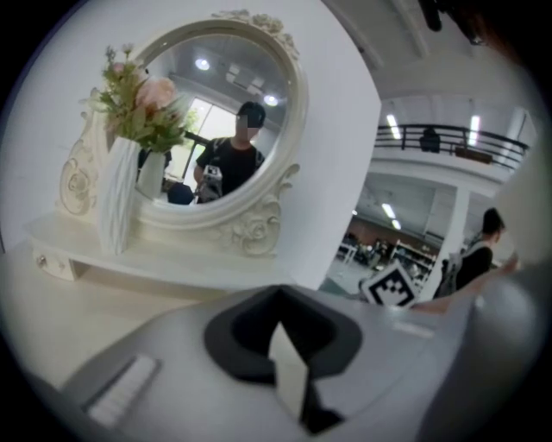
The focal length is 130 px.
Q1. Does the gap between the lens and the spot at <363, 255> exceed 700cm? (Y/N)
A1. N

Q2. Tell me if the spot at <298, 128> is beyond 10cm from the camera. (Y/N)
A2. Y

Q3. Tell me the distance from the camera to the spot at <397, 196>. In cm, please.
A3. 295.2

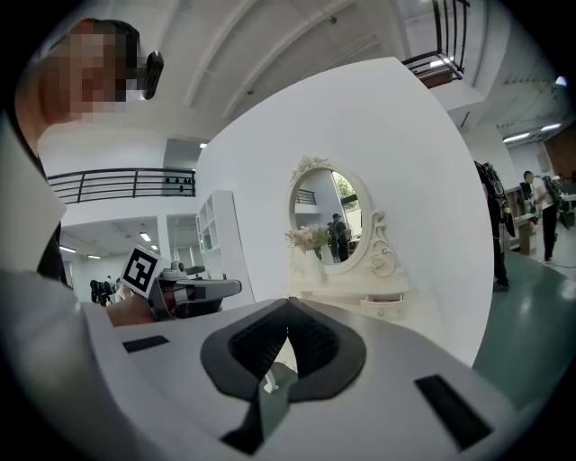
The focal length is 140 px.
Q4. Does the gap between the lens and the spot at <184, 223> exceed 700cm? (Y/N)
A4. N

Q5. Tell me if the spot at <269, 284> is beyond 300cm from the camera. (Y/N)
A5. N

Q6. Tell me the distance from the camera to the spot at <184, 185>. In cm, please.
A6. 297.4

